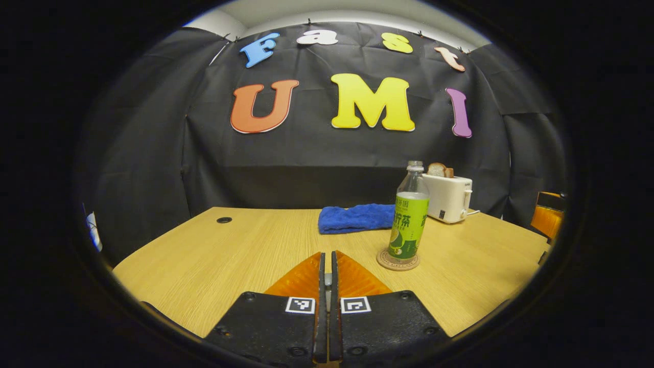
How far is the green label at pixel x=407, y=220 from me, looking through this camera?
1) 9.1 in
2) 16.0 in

1)

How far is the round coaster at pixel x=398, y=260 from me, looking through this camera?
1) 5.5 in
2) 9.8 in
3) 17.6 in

2)

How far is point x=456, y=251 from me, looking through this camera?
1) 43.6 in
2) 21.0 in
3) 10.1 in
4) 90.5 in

3)

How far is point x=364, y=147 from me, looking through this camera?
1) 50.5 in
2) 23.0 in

2)

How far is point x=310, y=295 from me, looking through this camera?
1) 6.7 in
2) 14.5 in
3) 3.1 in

3)

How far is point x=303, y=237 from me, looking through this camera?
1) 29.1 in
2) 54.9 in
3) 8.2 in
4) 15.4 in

4)

